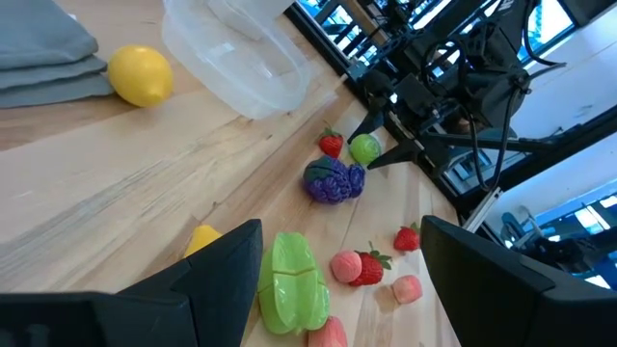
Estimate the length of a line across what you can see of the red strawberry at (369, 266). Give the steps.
Physical span ≈ 3.9 cm
Endpoints: (356, 285), (379, 254)
Span in the image = √((379 − 356)² + (285 − 254)²) = 39 px
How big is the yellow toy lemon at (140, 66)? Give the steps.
Physical span ≈ 4.4 cm
Endpoints: (140, 45), (140, 106)
Span in the image = 106 − 45 = 61 px
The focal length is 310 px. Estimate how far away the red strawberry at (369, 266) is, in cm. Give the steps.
Distance = focal length × physical span ÷ span in the image = 310 × 3.9 ÷ 39 = 31.0 cm
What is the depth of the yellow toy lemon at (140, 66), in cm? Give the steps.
Distance = focal length × physical span ÷ span in the image = 310 × 4.4 ÷ 61 = 22.4 cm
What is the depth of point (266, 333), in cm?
21.5
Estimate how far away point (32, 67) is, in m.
0.196
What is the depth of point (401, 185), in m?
0.597
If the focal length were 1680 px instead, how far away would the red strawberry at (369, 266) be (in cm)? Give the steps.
Distance = focal length × physical span ÷ span in the image = 1680 × 3.9 ÷ 39 = 168.0 cm
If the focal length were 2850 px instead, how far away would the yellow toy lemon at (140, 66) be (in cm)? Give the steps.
Distance = focal length × physical span ÷ span in the image = 2850 × 4.4 ÷ 61 = 205.6 cm
